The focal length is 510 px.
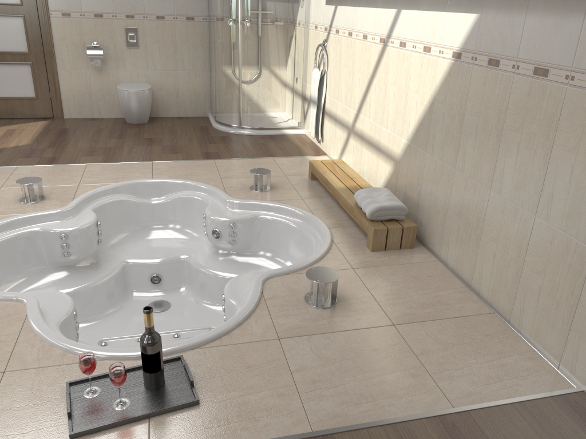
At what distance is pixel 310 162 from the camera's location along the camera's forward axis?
12.6 ft

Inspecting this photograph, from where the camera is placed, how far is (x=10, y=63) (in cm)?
511

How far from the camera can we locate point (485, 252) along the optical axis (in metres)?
2.34

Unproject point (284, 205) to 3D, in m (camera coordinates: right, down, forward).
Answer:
(-0.06, -0.09, 3.31)

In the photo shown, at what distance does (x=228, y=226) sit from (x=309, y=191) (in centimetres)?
69

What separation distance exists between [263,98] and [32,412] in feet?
12.6

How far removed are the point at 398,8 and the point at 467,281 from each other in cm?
168

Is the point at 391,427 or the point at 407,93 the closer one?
the point at 391,427

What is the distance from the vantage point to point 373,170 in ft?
11.6

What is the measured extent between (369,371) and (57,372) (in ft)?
3.68

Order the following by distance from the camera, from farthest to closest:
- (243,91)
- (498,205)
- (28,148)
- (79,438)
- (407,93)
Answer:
(243,91) → (28,148) → (407,93) → (498,205) → (79,438)

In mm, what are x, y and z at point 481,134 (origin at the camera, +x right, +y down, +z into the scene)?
(861, -388, 2317)

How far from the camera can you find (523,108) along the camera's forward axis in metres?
2.04

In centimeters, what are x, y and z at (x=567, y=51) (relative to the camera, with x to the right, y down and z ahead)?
(97, -60, 180)

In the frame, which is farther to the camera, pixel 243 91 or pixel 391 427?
pixel 243 91

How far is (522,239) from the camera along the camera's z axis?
2.09m

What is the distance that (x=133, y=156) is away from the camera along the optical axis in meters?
4.24

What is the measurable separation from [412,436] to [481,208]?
3.82 feet

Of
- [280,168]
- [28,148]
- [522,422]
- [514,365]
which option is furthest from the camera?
[28,148]

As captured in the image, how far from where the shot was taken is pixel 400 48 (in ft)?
9.96

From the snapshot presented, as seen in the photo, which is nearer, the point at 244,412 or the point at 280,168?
the point at 244,412

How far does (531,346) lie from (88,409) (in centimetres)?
168

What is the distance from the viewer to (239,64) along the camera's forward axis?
4862 millimetres
